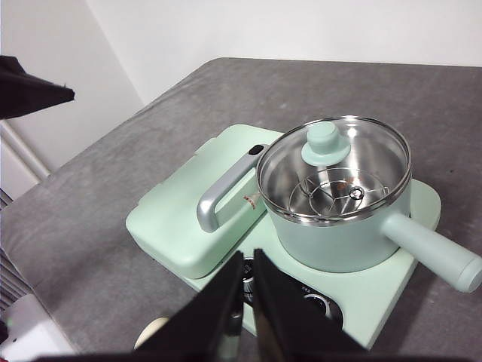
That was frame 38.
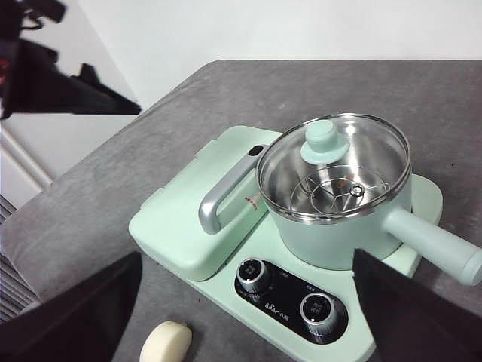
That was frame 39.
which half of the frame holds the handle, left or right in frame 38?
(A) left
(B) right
(B)
